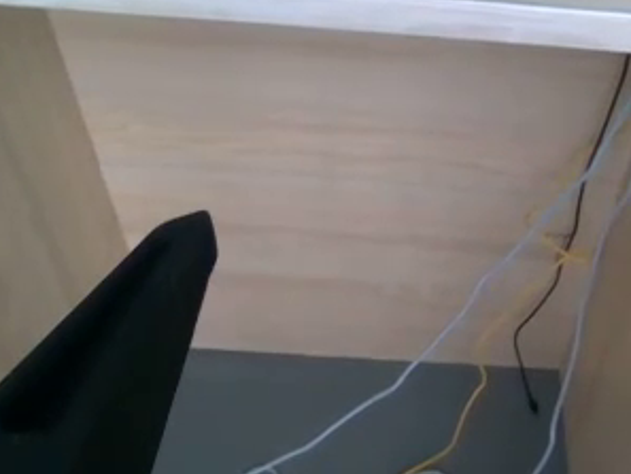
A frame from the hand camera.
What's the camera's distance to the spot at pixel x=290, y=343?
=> 119.5 centimeters.
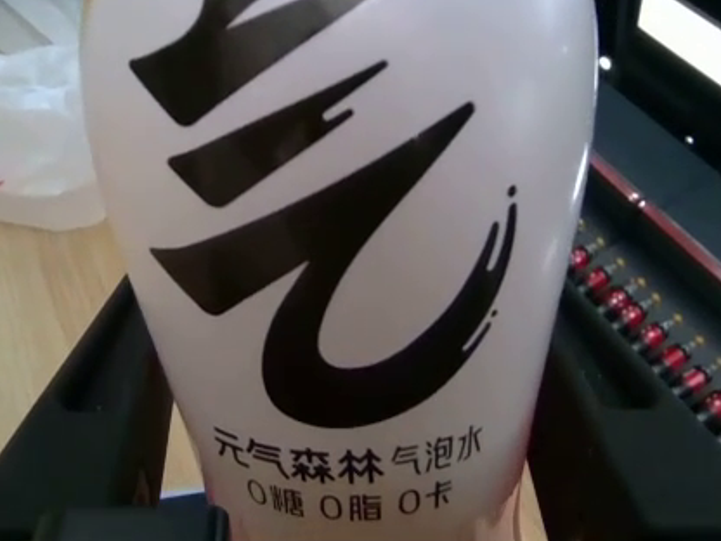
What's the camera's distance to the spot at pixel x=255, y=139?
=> 6.0 centimeters.
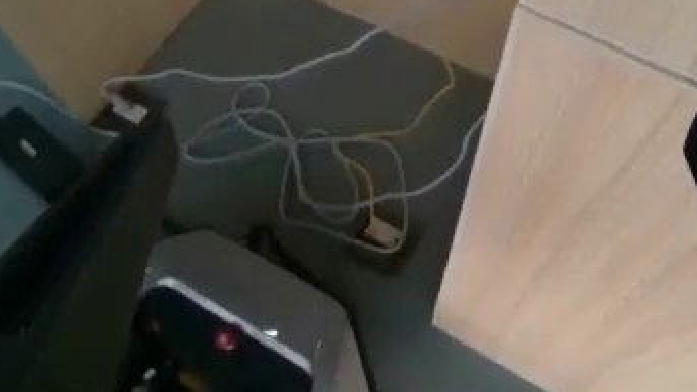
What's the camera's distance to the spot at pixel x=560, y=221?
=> 50.2 centimeters.
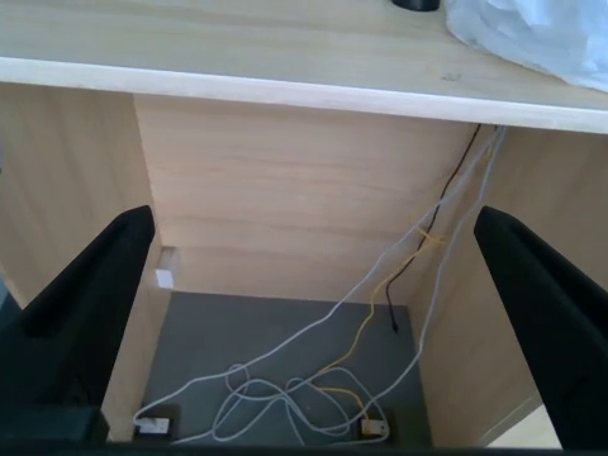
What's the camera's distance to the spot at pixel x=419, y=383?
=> 108.7 centimeters.
